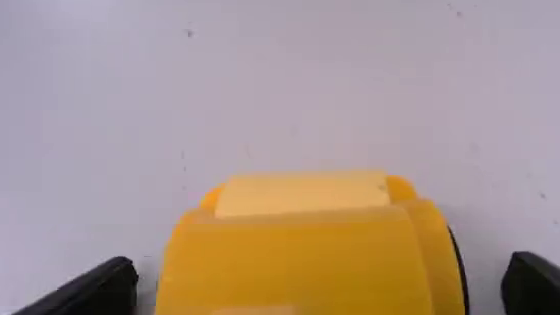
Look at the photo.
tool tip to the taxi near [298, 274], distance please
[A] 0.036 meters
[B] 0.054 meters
A
